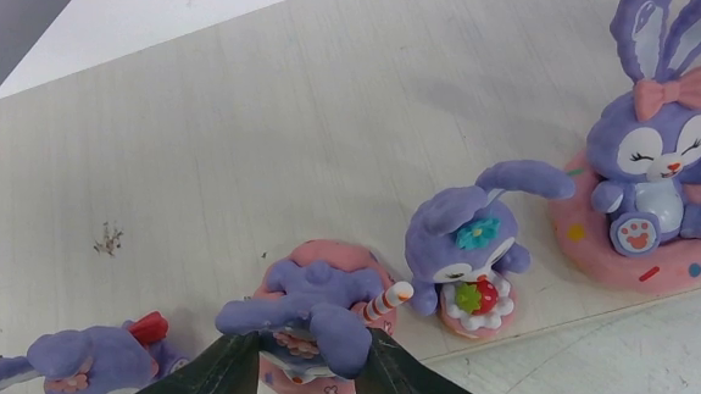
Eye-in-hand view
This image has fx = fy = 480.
Tell me how far the end effector's fingertips are from the red bow located at column 683, row 92. Use cm.
=> 13.7
gripper has to go left to reach the purple bunny located at column 645, row 138? (Y/N)
=> N
How far is the purple bunny located at column 645, row 138 from me, looking through this camera? Use cm.
=> 15.1
